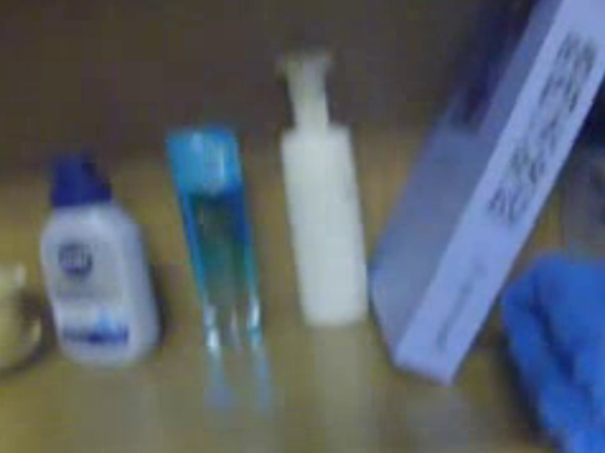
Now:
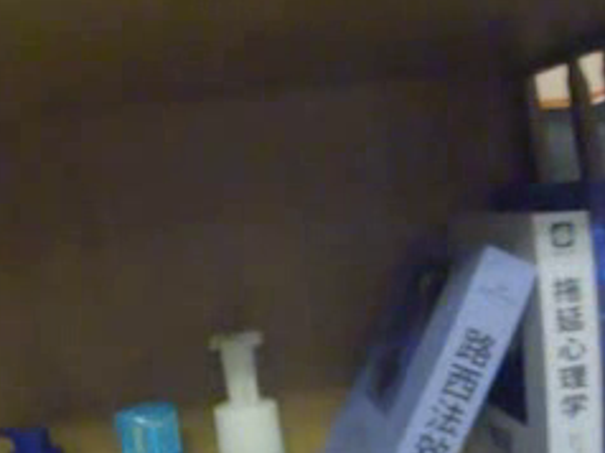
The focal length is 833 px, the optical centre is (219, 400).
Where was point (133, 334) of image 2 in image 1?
[193, 75]
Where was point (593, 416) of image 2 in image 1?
out of view
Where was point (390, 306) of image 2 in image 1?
[477, 49]
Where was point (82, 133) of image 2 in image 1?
out of view
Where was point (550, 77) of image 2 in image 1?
out of view
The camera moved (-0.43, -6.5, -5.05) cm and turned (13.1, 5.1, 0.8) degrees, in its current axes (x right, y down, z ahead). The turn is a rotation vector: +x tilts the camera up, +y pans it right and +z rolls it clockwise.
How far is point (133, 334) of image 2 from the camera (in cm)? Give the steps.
In image 1: (193, 75)
Lens distortion: too large to triangulate
Depth ≈ 58.0 cm
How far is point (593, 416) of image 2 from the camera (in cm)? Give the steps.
In image 1: out of view, so can't triangulate
Depth ≈ 42.9 cm
